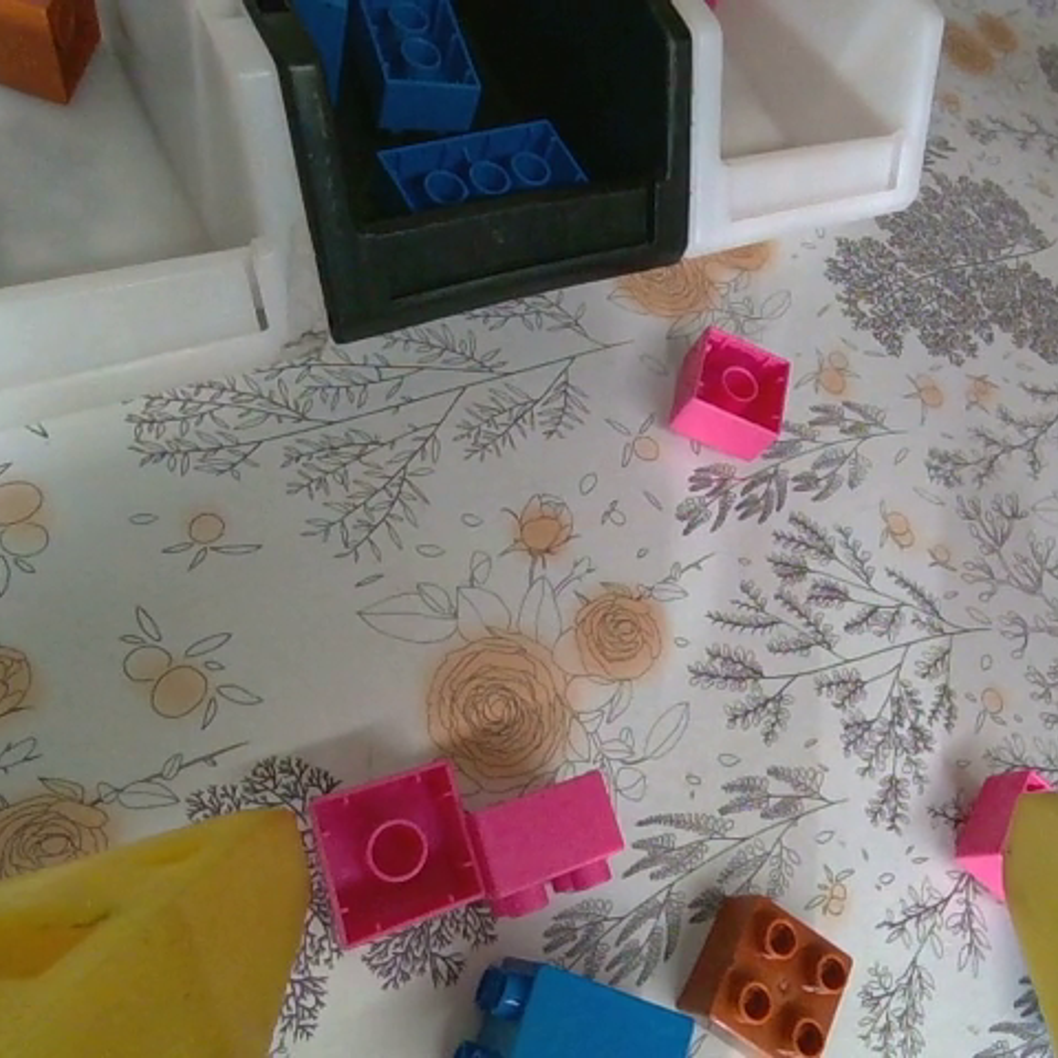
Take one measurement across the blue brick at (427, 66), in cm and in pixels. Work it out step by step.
Actual size ≈ 3.6 cm
Edge pixels: (360, 66), (472, 66)
Size in the image = 472 - 360 = 112 px
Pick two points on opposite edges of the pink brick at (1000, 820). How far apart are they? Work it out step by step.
Actual size ≈ 3.6 cm
Edge pixels: (976, 879), (1022, 769)
Size in the image = √((1022 - 976)² + (879 - 769)²) = 119 px
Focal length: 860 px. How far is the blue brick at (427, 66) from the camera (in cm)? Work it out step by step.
Distance = focal length · actual size / size in the image = 860 · 3.6 / 112 = 27.6 cm
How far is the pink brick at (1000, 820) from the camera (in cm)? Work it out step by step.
Distance = focal length · actual size / size in the image = 860 · 3.6 / 119 = 26.0 cm
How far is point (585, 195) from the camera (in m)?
0.253
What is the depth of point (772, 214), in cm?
29.8
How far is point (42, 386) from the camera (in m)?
0.188
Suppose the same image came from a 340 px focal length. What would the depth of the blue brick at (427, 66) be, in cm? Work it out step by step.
Distance = focal length · actual size / size in the image = 340 · 3.6 / 112 = 10.9 cm
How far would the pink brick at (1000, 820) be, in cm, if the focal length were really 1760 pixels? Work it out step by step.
Distance = focal length · actual size / size in the image = 1760 · 3.6 / 119 = 53.2 cm
